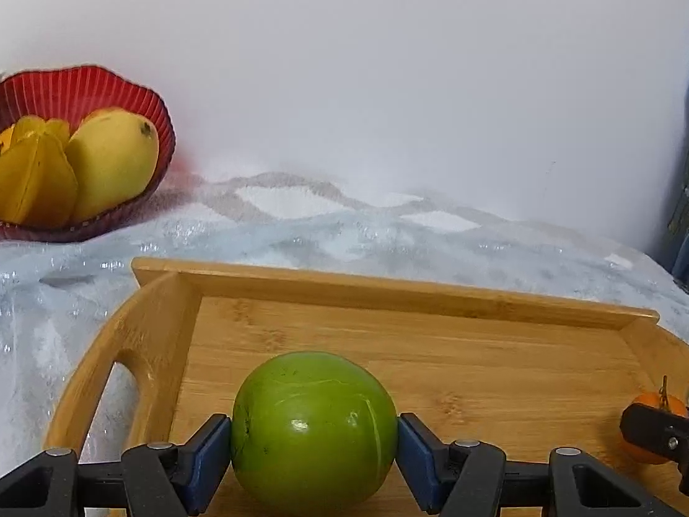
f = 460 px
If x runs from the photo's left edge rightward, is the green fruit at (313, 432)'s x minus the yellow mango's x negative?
no
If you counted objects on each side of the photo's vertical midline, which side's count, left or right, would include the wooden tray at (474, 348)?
right
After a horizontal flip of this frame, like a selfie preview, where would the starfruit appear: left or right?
right
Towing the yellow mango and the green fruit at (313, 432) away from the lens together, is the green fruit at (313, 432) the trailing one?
yes
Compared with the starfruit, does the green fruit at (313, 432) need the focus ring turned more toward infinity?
no
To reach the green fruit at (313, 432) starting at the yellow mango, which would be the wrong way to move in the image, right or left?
left
